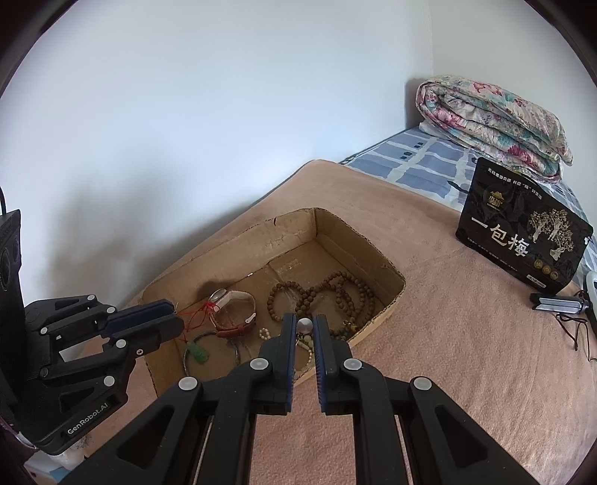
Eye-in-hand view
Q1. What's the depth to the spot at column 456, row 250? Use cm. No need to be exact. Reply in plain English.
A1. The spot at column 456, row 250 is at a depth of 31cm.

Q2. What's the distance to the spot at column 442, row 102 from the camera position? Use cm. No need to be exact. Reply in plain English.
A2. Relative to the camera, the spot at column 442, row 102 sits at a depth of 63cm.

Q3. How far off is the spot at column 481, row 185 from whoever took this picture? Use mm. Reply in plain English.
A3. The camera sees the spot at column 481, row 185 at a depth of 248mm.

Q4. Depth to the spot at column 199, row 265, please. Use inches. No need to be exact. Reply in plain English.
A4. The spot at column 199, row 265 sits 10in from the camera.

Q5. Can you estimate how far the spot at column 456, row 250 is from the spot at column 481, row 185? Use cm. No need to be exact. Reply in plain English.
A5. The vector from the spot at column 481, row 185 to the spot at column 456, row 250 has a length of 11cm.

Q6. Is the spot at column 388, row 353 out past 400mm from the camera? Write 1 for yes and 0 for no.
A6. 0

